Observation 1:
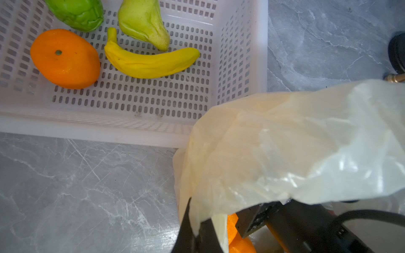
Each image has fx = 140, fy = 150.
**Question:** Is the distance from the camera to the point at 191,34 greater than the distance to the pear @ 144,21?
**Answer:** yes

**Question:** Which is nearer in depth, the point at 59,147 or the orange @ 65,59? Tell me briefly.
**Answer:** Looks like the orange @ 65,59.

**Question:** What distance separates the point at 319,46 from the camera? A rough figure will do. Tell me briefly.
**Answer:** Approximately 33 cm.

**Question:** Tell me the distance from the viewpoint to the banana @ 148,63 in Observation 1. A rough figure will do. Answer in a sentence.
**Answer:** I'd say 22 cm.

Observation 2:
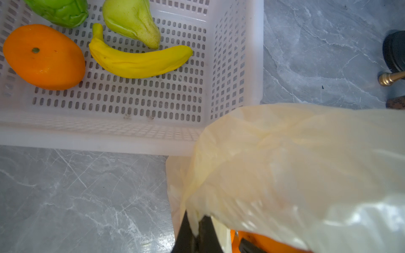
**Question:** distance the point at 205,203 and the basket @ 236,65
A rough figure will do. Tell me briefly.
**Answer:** Estimated: 17 cm.

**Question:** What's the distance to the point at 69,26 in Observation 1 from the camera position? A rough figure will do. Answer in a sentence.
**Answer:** It's roughly 21 cm from the lens.

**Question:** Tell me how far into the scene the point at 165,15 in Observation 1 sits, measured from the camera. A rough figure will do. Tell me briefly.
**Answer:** Approximately 27 cm.

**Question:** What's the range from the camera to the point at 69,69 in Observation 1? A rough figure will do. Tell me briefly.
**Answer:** Somewhere near 19 cm.

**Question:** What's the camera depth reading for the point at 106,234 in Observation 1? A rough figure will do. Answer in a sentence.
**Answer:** The depth is 22 cm.

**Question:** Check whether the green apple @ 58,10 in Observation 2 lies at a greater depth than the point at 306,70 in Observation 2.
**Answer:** no

